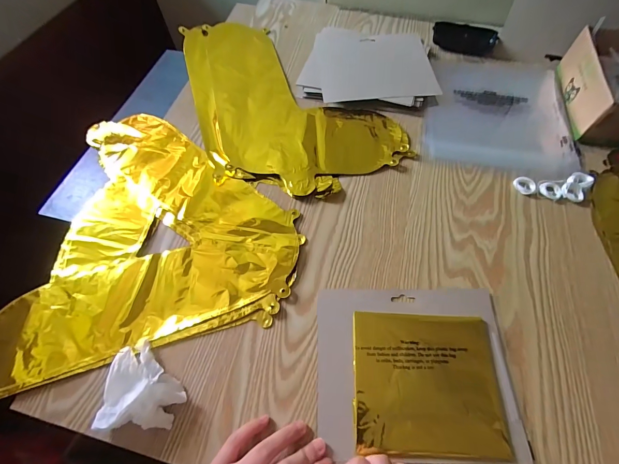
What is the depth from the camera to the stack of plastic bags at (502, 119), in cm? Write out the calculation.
Opposite edges: (423, 119), (568, 119)
True size across the line of sight ≈ 23.4 cm
Size in the image = 568 − 423 = 145 px
Focal length ≈ 320 px
Depth = focal length × true size / size in the image = 320 × 23.4 / 145 = 51.6 cm
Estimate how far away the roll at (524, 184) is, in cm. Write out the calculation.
Opposite edges: (513, 185), (536, 185)
True size across the line of sight ≈ 3.1 cm
Size in the image = 536 − 513 = 23 px
Depth = focal length × true size / size in the image = 320 × 3.1 / 23 = 43.1 cm
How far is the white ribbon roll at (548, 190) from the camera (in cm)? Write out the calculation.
Opposite edges: (538, 191), (561, 191)
True size across the line of sight ≈ 3.1 cm
Size in the image = 561 − 538 = 23 px
Depth = focal length × true size / size in the image = 320 × 3.1 / 23 = 43.1 cm
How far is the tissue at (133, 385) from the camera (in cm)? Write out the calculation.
Opposite edges: (103, 395), (186, 395)
True size across the line of sight ≈ 8.2 cm
Size in the image = 186 − 103 = 83 px
Depth = focal length × true size / size in the image = 320 × 8.2 / 83 = 31.6 cm
